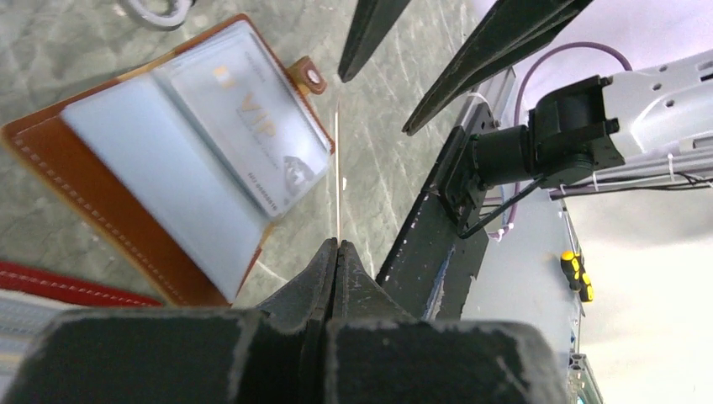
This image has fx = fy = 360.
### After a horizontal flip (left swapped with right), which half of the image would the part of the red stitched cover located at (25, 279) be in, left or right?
Right.

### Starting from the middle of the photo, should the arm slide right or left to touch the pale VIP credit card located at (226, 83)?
Left.

